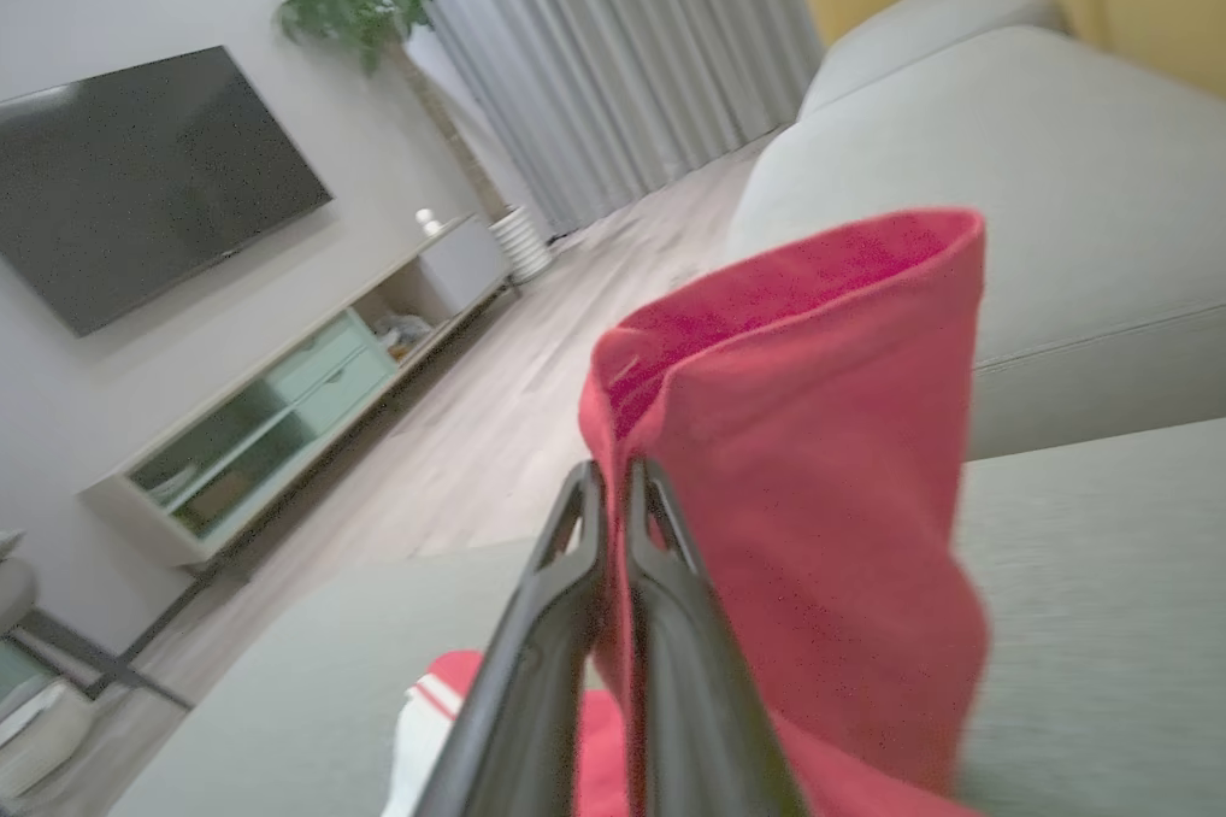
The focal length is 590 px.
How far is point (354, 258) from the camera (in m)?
2.72
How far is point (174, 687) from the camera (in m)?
1.50
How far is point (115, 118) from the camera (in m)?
1.97
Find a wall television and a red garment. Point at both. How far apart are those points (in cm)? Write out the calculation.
Wall television: at (116, 177), depth ≈ 194.6 cm
Red garment: at (802, 457), depth ≈ 13.4 cm
Gap in the image plane ≈ 192.0 cm
Depth gap = 194.6 - 13.4 = 181.2 cm
Straight-line distance = √(gap in the image plane² + depth gap²) = √(192.0² + 181.2²) = 264.0 cm
